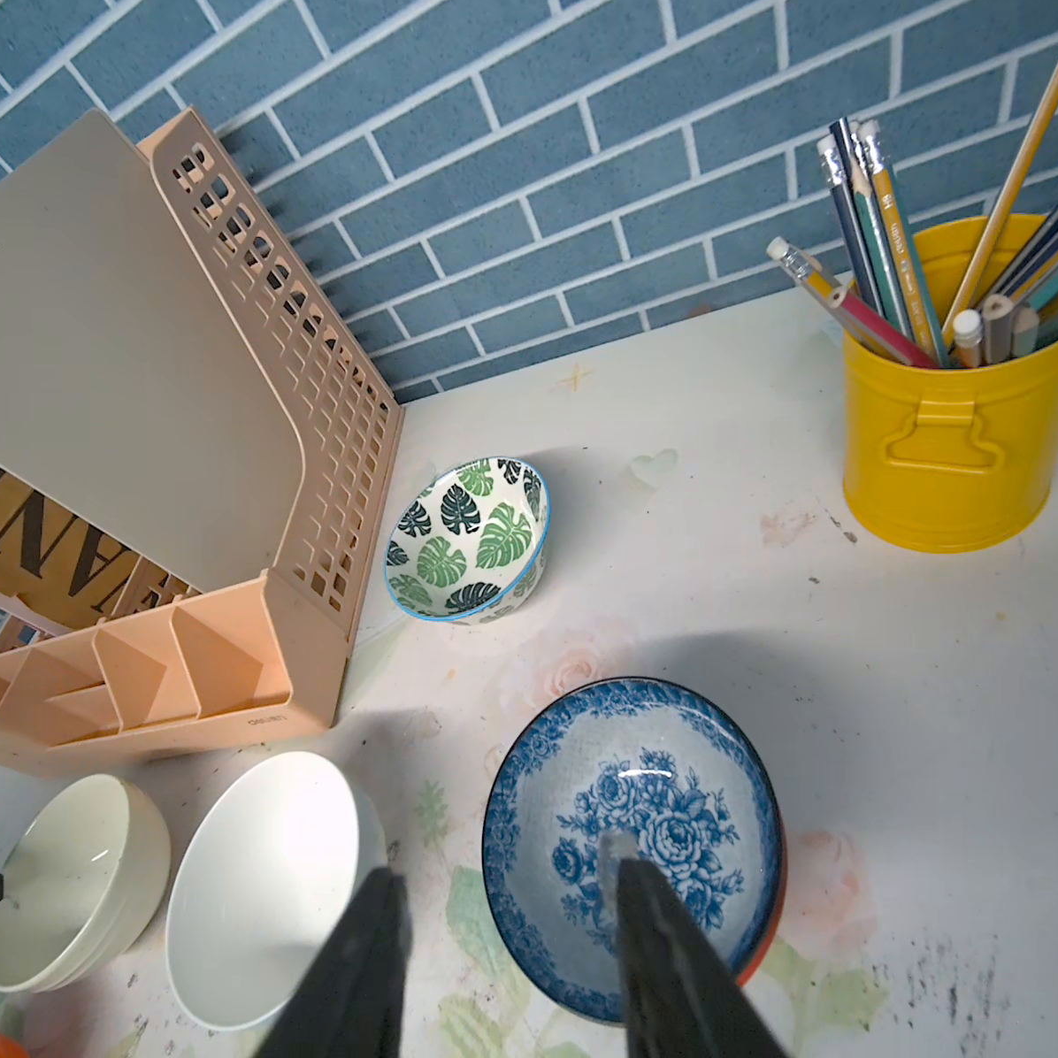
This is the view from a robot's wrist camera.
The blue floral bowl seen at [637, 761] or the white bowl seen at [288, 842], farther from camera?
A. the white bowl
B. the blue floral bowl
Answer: A
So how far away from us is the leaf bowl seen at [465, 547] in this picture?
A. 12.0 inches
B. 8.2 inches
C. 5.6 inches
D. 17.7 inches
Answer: D
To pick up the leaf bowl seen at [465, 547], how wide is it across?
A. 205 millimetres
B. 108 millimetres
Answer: B
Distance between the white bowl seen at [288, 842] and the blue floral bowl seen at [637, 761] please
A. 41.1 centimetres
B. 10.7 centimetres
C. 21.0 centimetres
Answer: C
